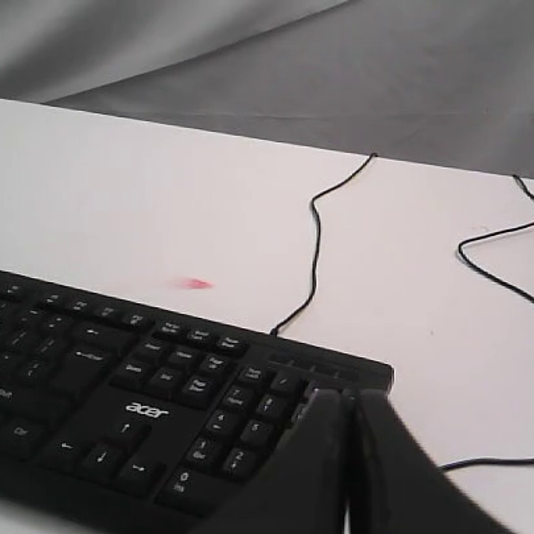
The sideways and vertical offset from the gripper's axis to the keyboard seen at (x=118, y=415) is 11.3 centimeters left and 10.3 centimeters down.
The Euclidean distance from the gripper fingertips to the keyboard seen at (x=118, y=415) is 24.4 centimeters.
